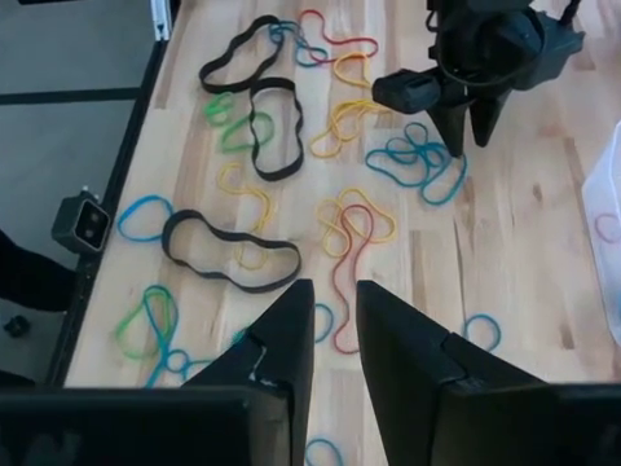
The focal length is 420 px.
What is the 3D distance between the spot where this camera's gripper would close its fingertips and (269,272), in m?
0.308

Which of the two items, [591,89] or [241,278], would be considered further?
[591,89]

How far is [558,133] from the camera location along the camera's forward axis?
1.475 ft

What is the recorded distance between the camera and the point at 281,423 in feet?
0.179

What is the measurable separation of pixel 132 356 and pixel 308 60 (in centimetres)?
40.3

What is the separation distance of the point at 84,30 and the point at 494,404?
2.445 metres

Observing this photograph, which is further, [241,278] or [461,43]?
[241,278]

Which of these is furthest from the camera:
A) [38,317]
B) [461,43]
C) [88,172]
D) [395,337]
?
[88,172]

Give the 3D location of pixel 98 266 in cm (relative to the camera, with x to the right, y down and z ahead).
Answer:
(-22.0, 3.4, 43.3)

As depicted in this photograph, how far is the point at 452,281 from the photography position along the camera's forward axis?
390mm

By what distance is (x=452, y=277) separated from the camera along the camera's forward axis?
15.42 inches

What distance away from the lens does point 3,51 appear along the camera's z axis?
6.491ft

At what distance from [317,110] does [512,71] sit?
227 millimetres

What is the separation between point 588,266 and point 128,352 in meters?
0.429

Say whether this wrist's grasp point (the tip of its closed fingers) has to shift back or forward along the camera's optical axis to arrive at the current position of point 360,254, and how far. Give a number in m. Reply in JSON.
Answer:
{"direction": "forward", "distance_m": 0.302}

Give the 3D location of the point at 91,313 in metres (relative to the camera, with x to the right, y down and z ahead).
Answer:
(-0.217, 0.080, 0.411)

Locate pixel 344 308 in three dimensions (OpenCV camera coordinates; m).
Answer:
(0.031, 0.069, 0.388)

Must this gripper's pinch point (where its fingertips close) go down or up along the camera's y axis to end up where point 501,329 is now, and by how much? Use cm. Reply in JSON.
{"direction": "down", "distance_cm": 6.5}

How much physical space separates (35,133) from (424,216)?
183.0cm

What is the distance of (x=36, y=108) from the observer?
69.84 inches

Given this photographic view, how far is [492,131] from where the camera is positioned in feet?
1.364

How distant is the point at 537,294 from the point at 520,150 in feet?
0.519

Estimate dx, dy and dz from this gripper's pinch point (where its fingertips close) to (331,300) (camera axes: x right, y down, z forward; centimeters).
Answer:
(1.1, 4.5, 28.4)

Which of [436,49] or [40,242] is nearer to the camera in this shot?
[436,49]

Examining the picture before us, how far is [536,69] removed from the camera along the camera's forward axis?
31.5cm

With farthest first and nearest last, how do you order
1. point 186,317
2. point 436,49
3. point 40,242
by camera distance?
point 40,242 → point 186,317 → point 436,49

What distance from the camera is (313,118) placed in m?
0.494
